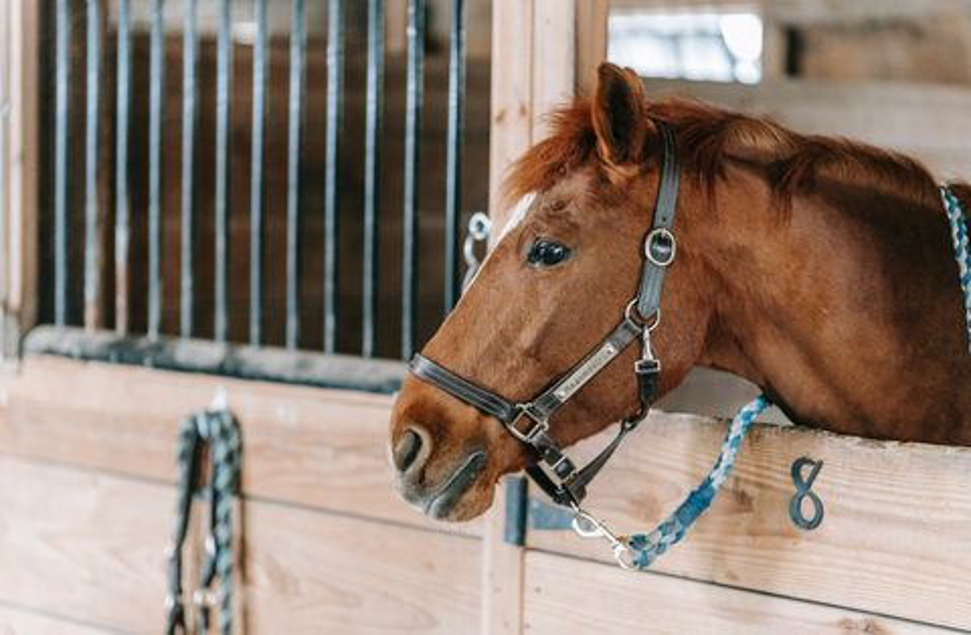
is the leather halter at (593, 363) thinner than 0.2 m across
(Y/N) N
Find the depth of the leather halter at (593, 363). Answer in m. Answer in a sentence. The scene depth at the leather halter at (593, 363) is 1.70 m.
